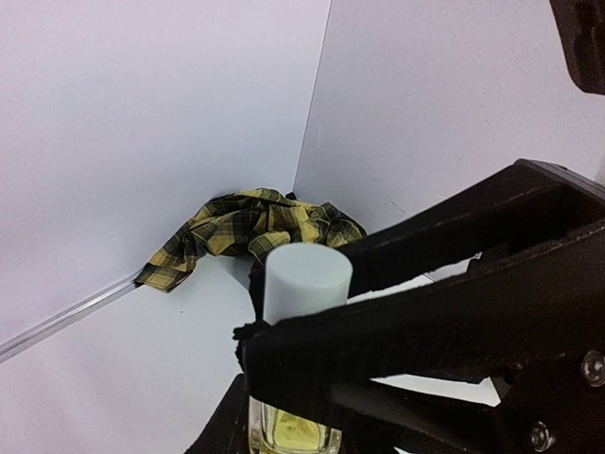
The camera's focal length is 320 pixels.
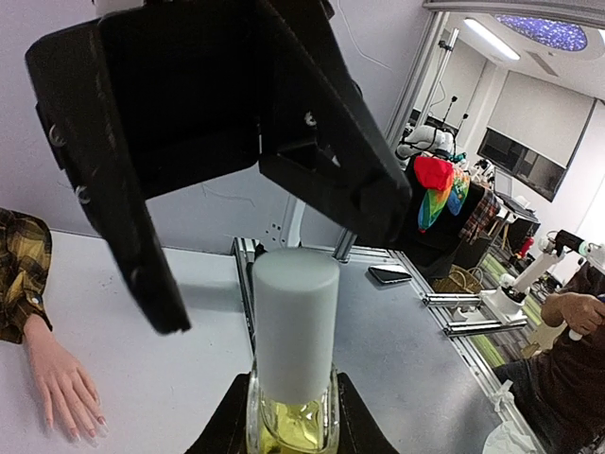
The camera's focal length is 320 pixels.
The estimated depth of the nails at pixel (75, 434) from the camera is 11.5 inches.
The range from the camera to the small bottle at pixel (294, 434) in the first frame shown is 2.5 inches.
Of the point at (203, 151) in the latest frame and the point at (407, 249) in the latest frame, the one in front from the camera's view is the point at (203, 151) in the latest frame.
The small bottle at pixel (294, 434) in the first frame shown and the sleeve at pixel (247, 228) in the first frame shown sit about 24.0 inches from each other.
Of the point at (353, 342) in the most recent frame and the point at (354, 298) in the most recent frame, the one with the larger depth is the point at (354, 298) in the most recent frame.
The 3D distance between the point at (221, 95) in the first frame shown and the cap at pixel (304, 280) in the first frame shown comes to 23.2 inches.
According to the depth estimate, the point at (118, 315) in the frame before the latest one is 19.7 inches from the camera.
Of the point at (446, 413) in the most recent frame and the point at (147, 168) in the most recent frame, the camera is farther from the point at (446, 413) in the most recent frame.
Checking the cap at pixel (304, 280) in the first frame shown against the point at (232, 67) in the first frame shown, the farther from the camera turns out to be the point at (232, 67) in the first frame shown.
